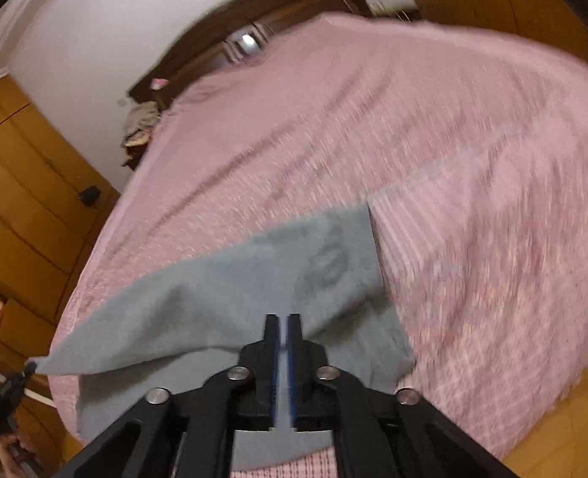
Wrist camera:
[request] Find the depth of the surface at (462, 314). Report lengths in millimeters. Return JSON.
[reply] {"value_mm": 156}
[request] how far away is the surface at (295, 213) from the camera in this shot
Report lengths in millimeters. Return JSON.
[reply] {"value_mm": 313}
[request] is the camera less than 800 mm away from the surface at (265, 219)
Return JSON.
[reply] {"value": true}
[request] Estimate the distance between the camera and the surface at (387, 236). Report lengths in millimeters. Return JSON.
[reply] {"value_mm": 228}
